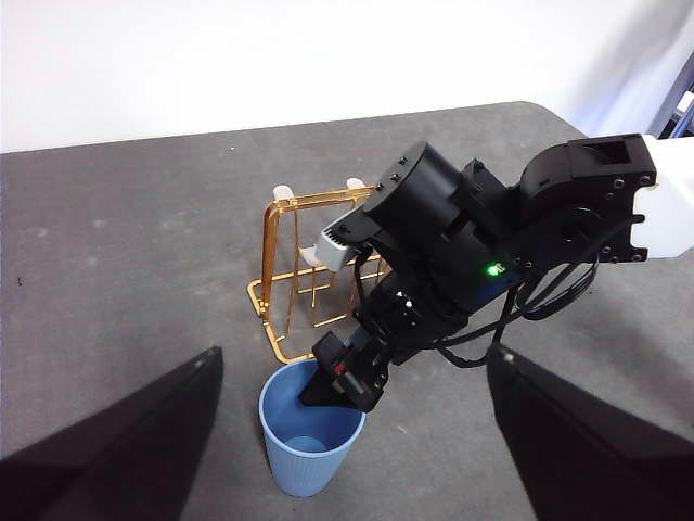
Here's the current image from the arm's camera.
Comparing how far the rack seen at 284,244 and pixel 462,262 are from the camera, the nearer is pixel 462,262.
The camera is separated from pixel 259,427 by 0.483 m.
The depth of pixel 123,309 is 0.559 m.
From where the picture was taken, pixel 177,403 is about 0.102 m away.
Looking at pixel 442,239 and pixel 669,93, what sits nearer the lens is pixel 442,239.
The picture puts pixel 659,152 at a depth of 0.275 m.
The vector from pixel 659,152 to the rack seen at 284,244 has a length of 0.482 m.
